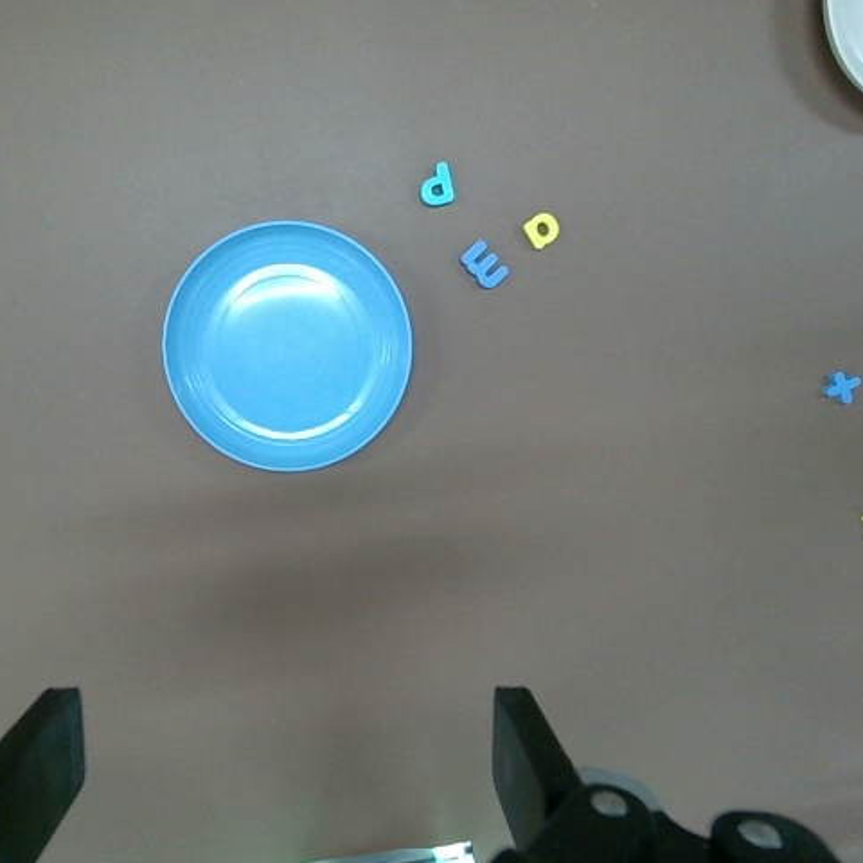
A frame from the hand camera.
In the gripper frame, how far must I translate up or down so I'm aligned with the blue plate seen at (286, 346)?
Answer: 10.2cm up.
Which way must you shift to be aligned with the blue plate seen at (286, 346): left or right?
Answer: Left.
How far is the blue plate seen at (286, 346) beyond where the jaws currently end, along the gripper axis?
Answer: Around 41.8cm.
